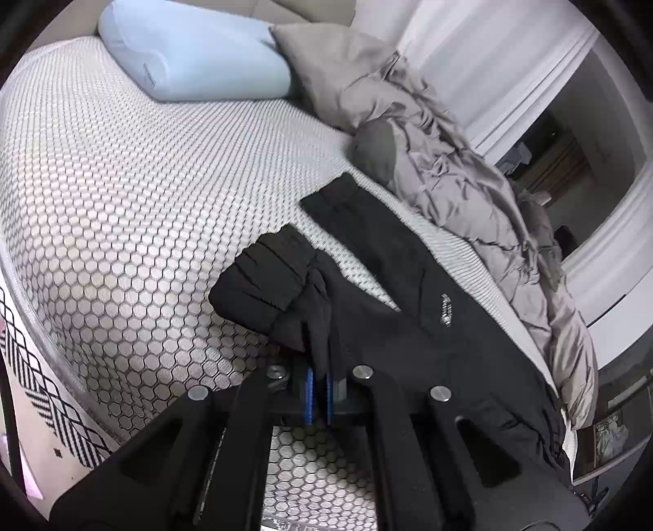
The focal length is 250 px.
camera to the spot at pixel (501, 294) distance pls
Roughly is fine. Estimated at 27 inches.
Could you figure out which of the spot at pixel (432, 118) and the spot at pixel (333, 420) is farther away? The spot at pixel (432, 118) is deeper.
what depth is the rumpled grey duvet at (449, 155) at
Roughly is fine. That's 29 inches.
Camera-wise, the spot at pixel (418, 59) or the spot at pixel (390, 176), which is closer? Pretty sure it's the spot at pixel (390, 176).
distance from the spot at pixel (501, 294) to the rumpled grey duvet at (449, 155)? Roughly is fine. About 20 inches apart.
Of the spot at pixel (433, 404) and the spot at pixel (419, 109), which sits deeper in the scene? The spot at pixel (419, 109) is the farther one.
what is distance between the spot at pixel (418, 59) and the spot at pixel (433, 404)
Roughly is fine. It comes to 72 inches.
